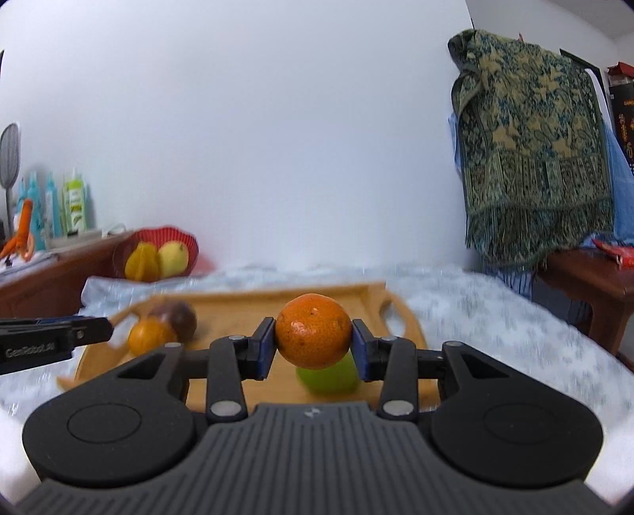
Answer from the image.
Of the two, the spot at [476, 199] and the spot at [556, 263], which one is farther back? the spot at [476, 199]
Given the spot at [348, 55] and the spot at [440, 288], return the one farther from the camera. the spot at [348, 55]
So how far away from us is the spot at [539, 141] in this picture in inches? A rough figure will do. around 23 inches
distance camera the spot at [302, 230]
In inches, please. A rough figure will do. around 30 inches
